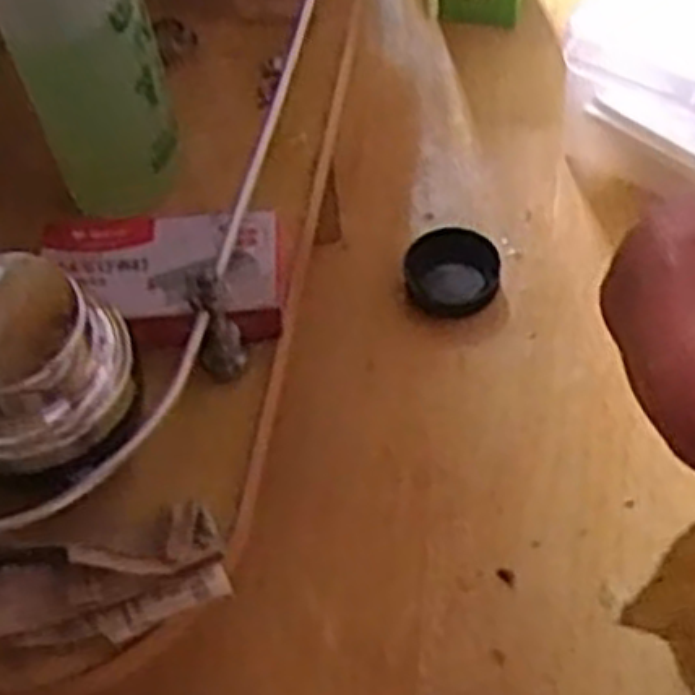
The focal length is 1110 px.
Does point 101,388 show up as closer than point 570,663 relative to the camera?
Yes

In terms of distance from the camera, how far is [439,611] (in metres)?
0.381

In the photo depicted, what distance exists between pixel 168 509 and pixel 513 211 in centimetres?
24.2

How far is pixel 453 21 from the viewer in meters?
0.563

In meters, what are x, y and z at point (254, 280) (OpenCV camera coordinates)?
(-0.026, -0.019, 0.327)

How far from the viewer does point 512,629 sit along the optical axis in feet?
1.229

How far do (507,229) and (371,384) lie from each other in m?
0.096

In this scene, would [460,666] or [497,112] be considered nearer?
[460,666]

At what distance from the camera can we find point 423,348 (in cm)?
45.0

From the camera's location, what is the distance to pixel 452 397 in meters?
0.435

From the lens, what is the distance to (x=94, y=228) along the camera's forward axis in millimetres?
344

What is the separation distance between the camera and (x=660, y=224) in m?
0.147

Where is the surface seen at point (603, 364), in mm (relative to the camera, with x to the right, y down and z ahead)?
(102, 7, 434)

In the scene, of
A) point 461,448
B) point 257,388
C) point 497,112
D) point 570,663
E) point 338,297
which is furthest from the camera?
point 497,112

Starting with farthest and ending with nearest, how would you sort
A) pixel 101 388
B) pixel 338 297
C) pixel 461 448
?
pixel 338 297 → pixel 461 448 → pixel 101 388

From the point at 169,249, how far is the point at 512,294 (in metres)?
0.178

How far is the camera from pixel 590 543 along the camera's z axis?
0.390 metres

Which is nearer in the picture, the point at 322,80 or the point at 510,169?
the point at 322,80

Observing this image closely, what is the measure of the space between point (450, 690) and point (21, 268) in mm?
193

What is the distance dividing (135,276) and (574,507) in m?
0.178

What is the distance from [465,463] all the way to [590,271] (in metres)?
0.104

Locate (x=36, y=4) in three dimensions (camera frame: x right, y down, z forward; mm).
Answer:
(-77, -86, 298)

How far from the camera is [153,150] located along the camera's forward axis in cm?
35.6
